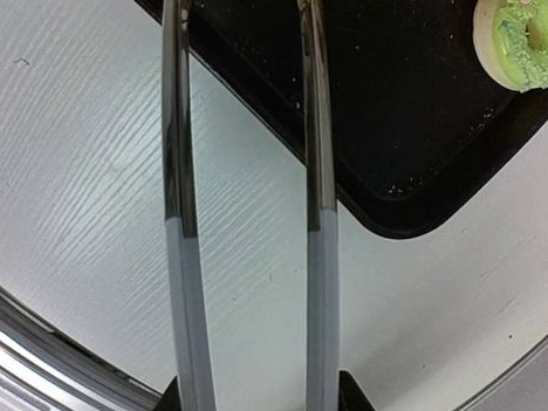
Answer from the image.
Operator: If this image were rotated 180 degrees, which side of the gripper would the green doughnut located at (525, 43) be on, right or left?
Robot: Left.
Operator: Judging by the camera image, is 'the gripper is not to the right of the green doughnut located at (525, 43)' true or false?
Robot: True.
